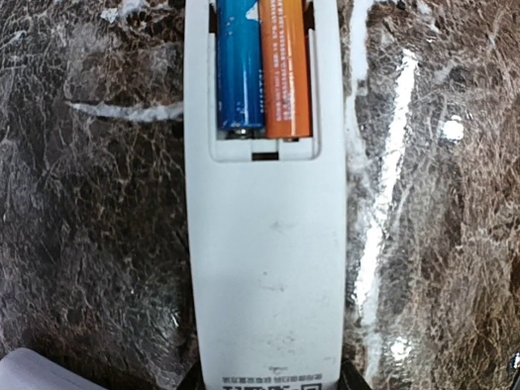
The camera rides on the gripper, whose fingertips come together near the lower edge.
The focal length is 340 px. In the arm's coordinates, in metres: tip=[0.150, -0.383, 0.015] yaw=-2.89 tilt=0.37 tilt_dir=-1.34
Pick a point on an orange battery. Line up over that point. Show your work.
Orange battery: pixel (287, 90)
Where the gripper would land: (272, 368)
Error right in the image ≈ 0.004 m
Error up in the image ≈ 0.077 m
Image right, in the arm's axes = (cos(yaw), sin(yaw)) = (cos(-2.89), sin(-2.89)) = (-0.969, -0.249)
Image up, in the arm's axes = (-sin(yaw), cos(yaw)) = (0.249, -0.969)
Move = error right × image right + error up × image up = 0.004 × (-0.969, -0.249) + 0.077 × (0.249, -0.969) = (0.015, -0.076) m
New position = tip + move = (0.150, -0.383) + (0.015, -0.076) = (0.165, -0.459) m
Length of the move = √(0.015² + (-0.076)²) = 0.077 m
Lined up before moving (within 0.02 m)? 0.077 ≥ 0.02, so no
